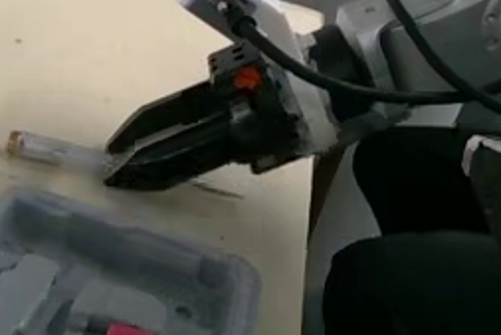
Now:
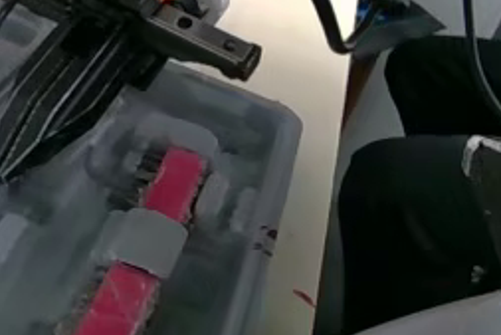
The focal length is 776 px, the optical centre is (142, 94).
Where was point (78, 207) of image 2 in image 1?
out of view
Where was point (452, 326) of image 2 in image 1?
out of view
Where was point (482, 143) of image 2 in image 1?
on the gripper
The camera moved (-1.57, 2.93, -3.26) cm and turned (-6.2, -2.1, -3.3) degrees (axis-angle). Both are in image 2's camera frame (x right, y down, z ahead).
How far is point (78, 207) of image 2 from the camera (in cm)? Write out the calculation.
Match in image 1: out of view, so can't triangulate
Depth by eye ≈ 27.8 cm
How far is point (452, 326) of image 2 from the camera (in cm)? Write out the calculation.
Match in image 1: out of view, so can't triangulate
Depth by eye ≈ 40.6 cm
